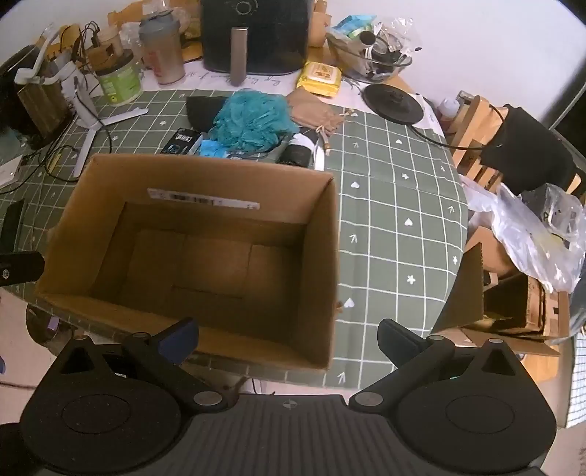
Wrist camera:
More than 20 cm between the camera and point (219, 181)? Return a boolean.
True
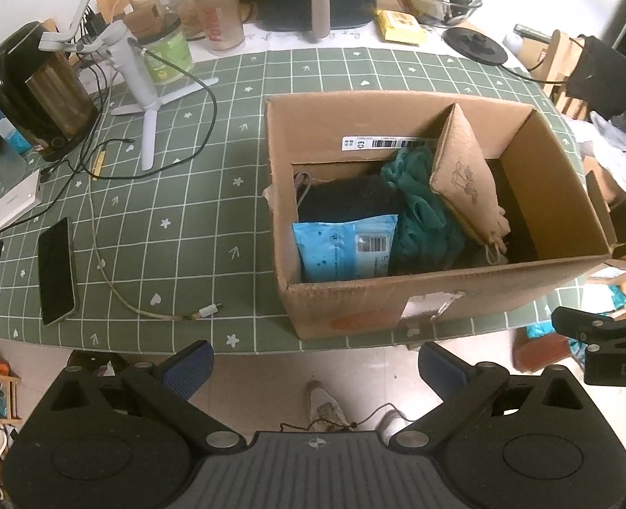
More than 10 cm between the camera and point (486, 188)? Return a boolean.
True
